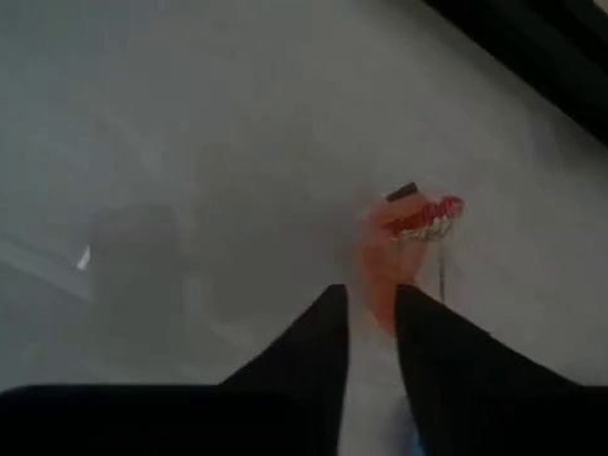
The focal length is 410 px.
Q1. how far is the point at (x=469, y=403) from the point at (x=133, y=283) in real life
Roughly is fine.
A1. roughly 0.10 metres

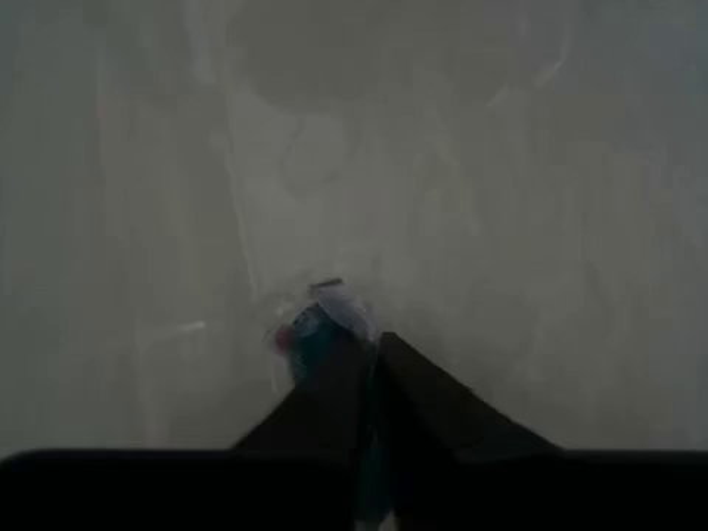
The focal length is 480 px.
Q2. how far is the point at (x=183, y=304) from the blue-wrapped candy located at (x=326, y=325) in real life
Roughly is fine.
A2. roughly 0.04 metres

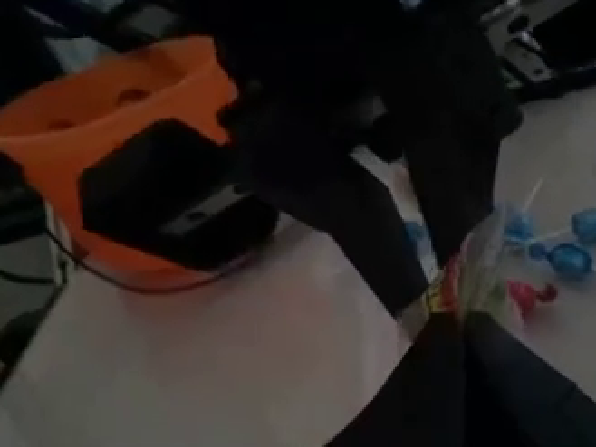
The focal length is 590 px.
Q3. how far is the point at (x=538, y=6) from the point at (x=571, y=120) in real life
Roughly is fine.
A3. roughly 0.36 metres

